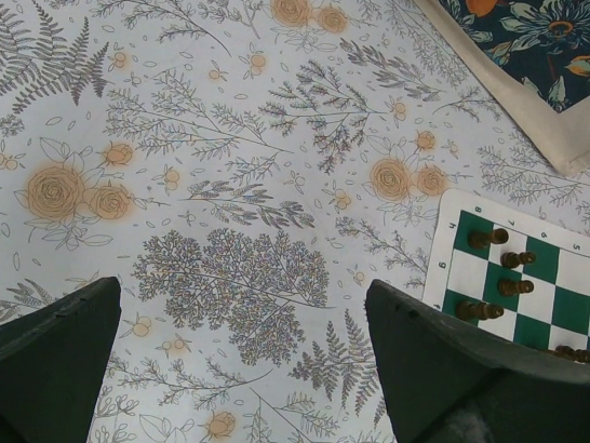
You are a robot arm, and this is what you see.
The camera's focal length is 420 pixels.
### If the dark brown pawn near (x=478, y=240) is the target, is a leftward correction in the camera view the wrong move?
Yes.

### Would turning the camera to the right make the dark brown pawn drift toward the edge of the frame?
No.

